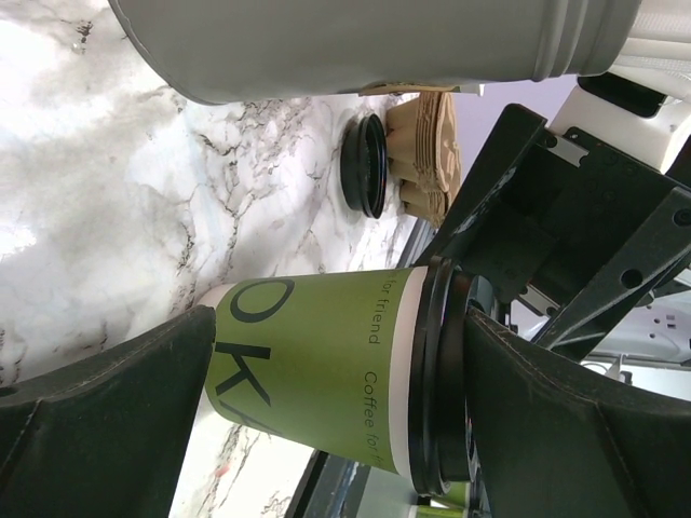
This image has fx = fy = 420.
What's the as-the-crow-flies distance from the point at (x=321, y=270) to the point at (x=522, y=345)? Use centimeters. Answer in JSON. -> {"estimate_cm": 22.9}
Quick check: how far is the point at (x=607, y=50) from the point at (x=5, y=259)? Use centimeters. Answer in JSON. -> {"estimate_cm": 17.9}
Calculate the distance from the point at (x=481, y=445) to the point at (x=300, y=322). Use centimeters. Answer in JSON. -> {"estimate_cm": 7.3}
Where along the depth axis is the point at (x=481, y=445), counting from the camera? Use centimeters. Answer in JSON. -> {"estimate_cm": 11.6}
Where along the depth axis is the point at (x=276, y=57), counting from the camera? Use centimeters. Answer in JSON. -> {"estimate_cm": 14.5}
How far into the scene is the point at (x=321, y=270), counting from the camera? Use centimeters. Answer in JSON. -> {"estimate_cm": 32.4}
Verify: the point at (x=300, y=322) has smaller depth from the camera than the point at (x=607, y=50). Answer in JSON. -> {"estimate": false}
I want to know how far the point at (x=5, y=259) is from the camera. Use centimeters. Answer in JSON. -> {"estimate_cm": 11.2}
